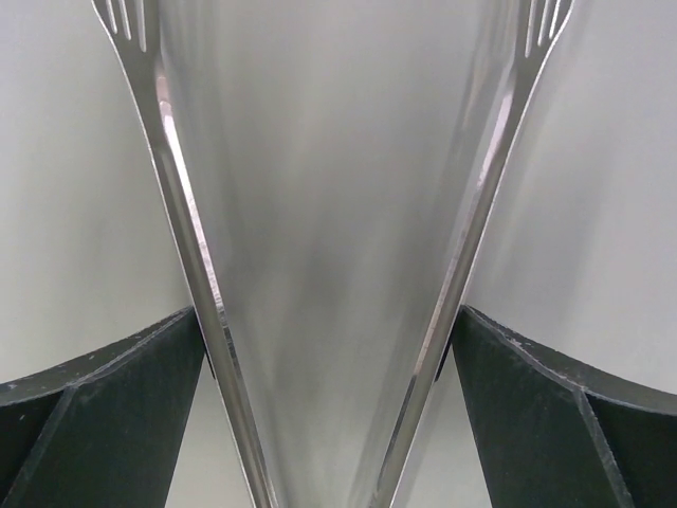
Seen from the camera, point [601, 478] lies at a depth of 6.7 cm.
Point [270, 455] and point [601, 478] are 12.1 cm apart.
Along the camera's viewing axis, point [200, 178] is 14.7 cm out.
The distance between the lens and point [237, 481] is 16.0 cm.
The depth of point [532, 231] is 14.7 cm.
